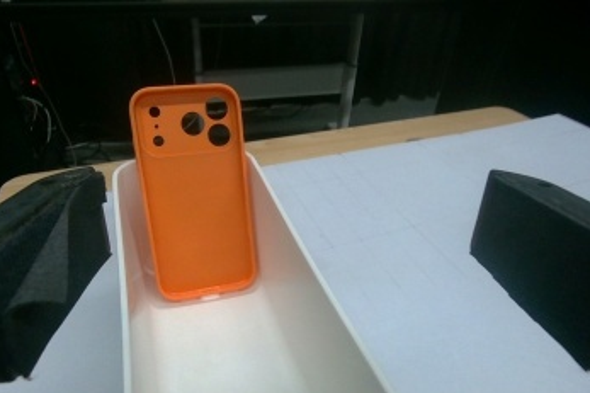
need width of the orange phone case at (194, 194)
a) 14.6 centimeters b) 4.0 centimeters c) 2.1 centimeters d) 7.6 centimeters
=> d)
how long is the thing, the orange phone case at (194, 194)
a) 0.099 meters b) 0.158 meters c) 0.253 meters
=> b)
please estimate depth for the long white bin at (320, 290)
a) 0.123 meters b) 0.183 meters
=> b)
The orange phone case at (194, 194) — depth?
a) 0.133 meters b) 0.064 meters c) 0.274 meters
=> c)
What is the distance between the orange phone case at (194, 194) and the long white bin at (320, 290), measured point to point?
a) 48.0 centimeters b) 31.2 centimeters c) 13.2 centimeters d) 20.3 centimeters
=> c)
